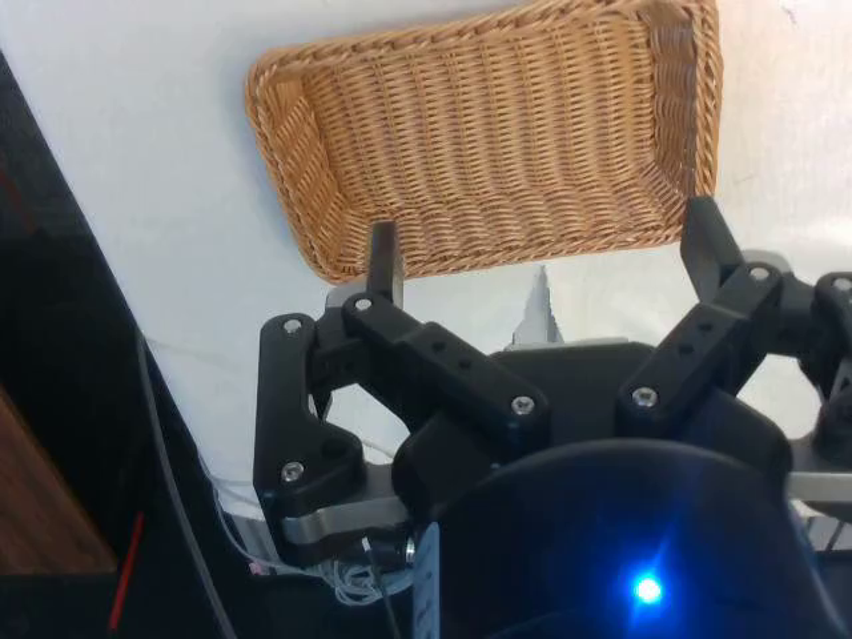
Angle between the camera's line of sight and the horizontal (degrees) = 45
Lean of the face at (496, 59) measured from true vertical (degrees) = 87
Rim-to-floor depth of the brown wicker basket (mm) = 53
